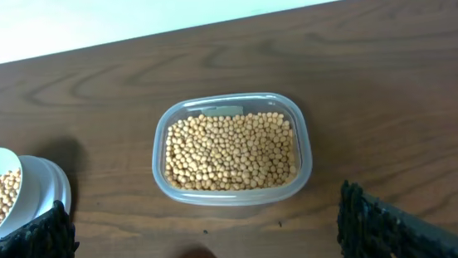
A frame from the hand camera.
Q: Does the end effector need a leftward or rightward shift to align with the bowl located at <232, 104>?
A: Pretty sure it's right.
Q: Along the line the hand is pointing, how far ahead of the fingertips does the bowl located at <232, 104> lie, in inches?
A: About 8.6 inches.
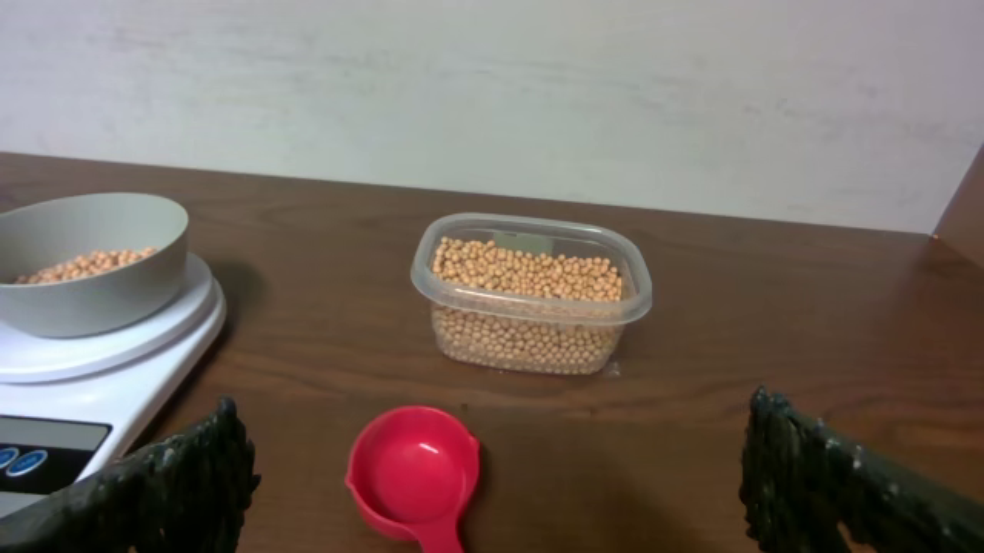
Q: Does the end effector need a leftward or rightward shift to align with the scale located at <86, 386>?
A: Pretty sure it's left.
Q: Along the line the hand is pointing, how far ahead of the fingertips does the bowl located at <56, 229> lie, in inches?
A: About 9.4 inches.
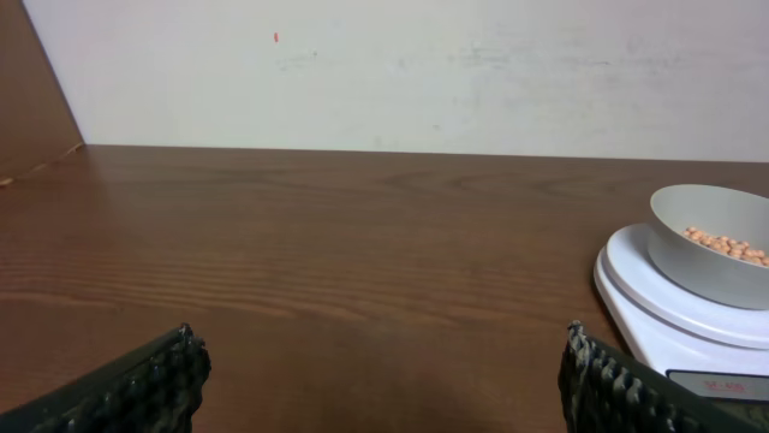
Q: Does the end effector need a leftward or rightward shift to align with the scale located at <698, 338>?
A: Pretty sure it's right.
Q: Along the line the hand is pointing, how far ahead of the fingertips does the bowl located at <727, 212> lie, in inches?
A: About 9.0 inches.
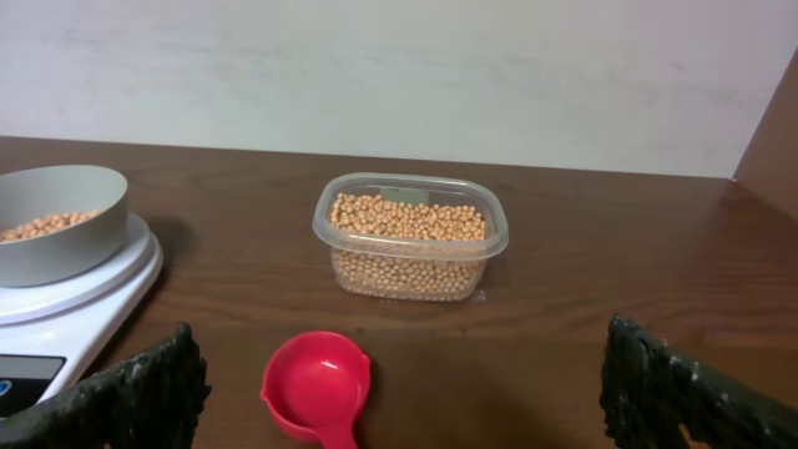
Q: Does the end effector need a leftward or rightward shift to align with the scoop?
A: Pretty sure it's left.
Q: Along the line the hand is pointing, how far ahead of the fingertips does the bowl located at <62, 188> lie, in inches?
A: About 9.7 inches.
